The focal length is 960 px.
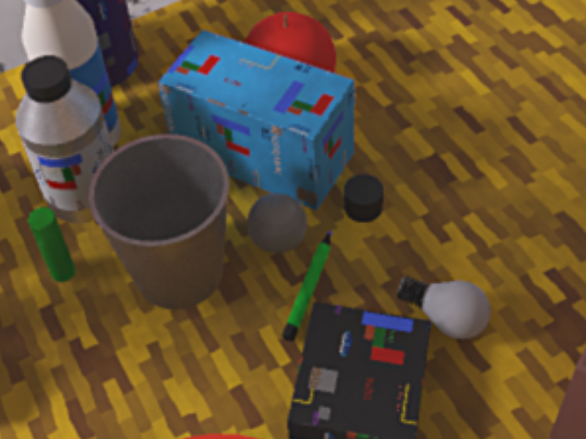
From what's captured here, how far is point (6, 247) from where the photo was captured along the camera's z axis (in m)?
0.658

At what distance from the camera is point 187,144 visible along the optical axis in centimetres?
59.1

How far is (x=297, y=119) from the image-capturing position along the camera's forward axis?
61.5 centimetres

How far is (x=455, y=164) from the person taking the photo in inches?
26.97

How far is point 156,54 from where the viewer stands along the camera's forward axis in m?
0.766

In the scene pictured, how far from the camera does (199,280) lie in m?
0.598

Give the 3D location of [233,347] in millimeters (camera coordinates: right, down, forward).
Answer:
(-38, 80, 605)

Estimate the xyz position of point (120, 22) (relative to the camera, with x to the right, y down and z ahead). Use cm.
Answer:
(-12.9, -14.8, 70.4)

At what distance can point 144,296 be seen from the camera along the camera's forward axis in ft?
2.044

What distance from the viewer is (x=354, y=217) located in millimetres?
655
